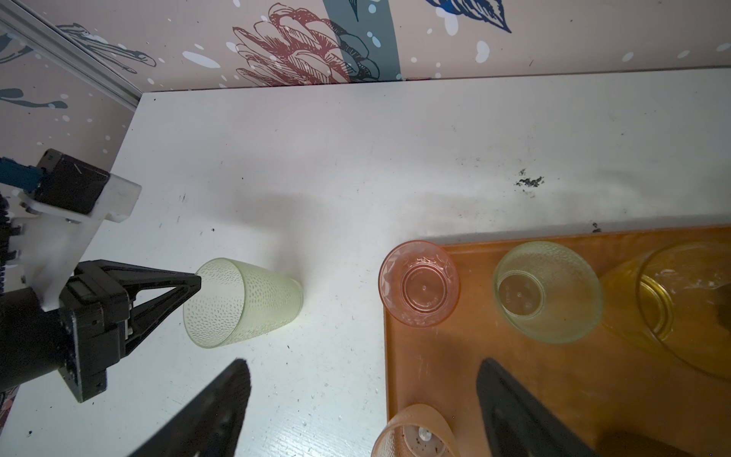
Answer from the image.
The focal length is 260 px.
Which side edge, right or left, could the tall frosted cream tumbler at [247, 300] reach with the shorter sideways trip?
Left

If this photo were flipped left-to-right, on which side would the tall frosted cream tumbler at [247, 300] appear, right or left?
Right

